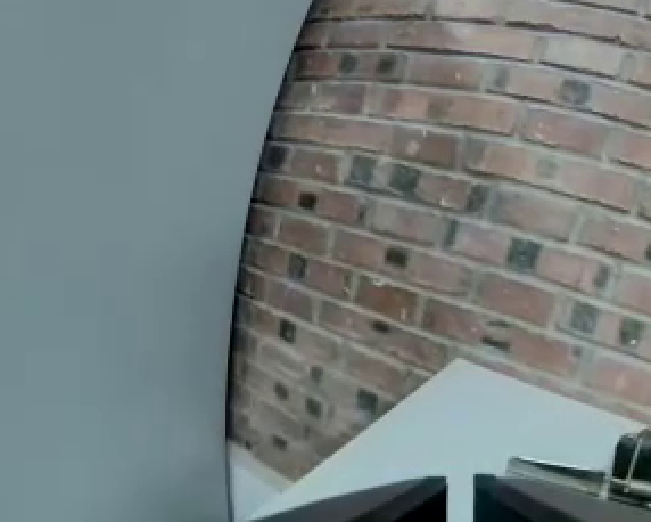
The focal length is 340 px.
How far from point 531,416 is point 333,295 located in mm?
364

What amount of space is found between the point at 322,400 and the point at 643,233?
0.58 meters

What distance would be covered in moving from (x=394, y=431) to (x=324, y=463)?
2.91 inches

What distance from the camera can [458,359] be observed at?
44.8cm

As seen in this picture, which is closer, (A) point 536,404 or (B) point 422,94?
(A) point 536,404

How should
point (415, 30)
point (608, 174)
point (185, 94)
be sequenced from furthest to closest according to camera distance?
1. point (415, 30)
2. point (185, 94)
3. point (608, 174)

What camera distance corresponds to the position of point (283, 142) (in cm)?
65.6

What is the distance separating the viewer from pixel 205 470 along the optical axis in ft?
2.10

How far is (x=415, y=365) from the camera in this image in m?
0.49

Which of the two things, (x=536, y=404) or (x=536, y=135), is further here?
(x=536, y=135)

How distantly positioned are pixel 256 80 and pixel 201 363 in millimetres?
453

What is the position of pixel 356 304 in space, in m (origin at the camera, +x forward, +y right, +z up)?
(0.556, 0.047, -0.068)

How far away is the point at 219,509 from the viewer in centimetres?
68.6

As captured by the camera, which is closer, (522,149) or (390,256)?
(522,149)

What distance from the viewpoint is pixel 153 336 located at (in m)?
0.52

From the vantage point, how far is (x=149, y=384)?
520 millimetres

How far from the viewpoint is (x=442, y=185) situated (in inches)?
18.50

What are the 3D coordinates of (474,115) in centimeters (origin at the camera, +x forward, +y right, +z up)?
(44.3, 19.4, 21.3)

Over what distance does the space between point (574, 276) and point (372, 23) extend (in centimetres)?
53.0

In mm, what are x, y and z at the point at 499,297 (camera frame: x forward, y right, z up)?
(417, 228, -46)

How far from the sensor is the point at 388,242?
0.52m

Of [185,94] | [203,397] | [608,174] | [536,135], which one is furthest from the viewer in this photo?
[203,397]

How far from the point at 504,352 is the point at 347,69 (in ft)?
1.73
